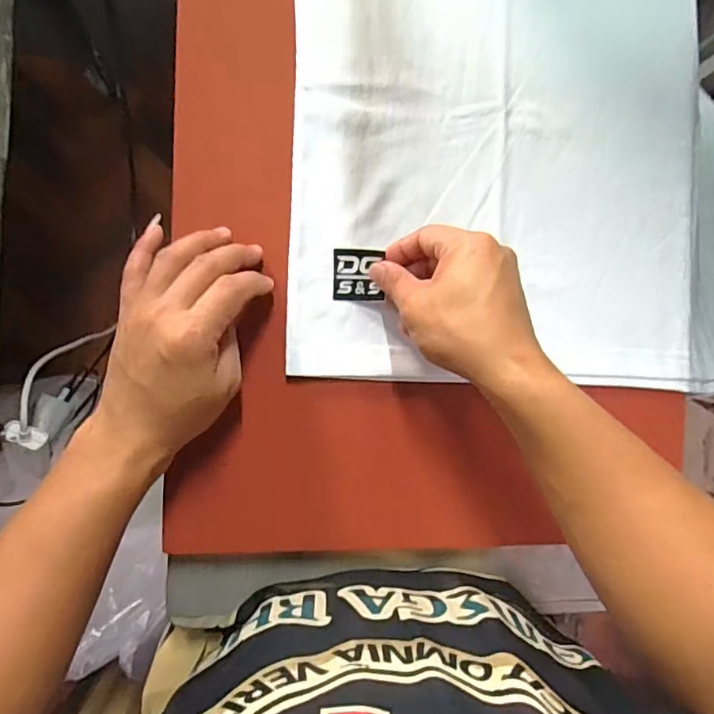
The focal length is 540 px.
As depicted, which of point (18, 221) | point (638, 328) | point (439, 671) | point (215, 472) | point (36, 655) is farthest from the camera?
point (18, 221)

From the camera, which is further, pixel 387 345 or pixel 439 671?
pixel 387 345

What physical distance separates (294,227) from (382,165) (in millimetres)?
80

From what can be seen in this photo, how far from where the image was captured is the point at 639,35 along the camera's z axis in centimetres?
43.0

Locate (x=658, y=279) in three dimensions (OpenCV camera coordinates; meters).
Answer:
(0.240, -0.062, 0.432)

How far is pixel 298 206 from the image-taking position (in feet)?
1.278

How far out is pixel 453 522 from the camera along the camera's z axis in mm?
412

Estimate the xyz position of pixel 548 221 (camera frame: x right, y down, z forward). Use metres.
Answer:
(0.148, -0.105, 0.420)

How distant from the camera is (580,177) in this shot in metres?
0.422

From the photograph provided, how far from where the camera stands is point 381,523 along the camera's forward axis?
1.364 ft

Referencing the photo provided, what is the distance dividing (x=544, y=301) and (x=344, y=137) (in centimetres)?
19.4

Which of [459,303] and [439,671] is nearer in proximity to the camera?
[439,671]

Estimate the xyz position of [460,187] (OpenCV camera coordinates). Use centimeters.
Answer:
(7.8, -12.7, 40.8)

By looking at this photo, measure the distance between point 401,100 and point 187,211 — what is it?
0.582 feet

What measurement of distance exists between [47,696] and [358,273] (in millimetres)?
314

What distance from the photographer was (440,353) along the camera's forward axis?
0.324 metres

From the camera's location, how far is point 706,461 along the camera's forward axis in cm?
135.6

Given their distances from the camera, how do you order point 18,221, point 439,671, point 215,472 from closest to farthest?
point 439,671, point 215,472, point 18,221

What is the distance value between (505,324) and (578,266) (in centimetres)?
15.2

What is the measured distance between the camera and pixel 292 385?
392 millimetres

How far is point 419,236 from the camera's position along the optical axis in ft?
1.178

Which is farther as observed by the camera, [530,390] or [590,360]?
[590,360]

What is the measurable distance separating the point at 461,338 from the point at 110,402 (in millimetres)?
215
